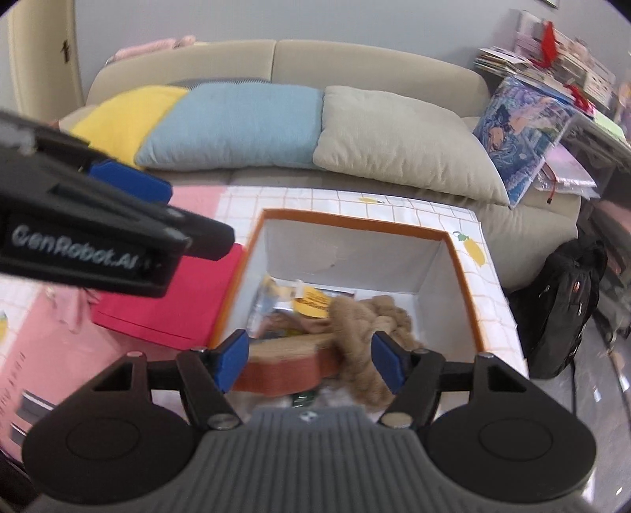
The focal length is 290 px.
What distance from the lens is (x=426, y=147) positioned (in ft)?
1.770

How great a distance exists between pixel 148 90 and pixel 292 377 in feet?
3.189

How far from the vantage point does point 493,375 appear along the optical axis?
7.4 centimetres

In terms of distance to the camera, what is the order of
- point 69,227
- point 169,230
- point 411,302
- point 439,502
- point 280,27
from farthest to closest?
point 280,27 > point 411,302 > point 169,230 > point 69,227 > point 439,502

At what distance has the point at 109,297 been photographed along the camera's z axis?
21.3 centimetres

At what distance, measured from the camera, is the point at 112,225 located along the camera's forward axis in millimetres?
74

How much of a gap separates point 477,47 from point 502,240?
109.6 centimetres

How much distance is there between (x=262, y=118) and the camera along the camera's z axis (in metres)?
0.574

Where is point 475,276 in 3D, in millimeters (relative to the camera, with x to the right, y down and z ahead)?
(267, 15, 432)

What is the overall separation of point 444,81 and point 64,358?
1.447 m

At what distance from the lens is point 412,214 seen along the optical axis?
1.690ft

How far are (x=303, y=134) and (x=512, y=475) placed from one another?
0.624m

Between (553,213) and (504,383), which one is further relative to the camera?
(553,213)

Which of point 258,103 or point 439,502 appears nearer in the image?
point 439,502

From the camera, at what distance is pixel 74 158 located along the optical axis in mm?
104

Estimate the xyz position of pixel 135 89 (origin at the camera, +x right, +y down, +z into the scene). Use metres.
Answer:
(-0.599, -0.604, 0.741)

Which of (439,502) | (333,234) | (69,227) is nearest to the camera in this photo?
(439,502)

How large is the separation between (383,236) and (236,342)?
24.2 centimetres

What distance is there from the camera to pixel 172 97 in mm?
705

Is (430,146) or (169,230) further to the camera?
(430,146)

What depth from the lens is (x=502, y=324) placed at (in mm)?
368

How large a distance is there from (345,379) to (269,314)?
10.7 cm

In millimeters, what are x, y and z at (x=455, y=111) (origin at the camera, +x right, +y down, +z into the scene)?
(618, -666, 1040)
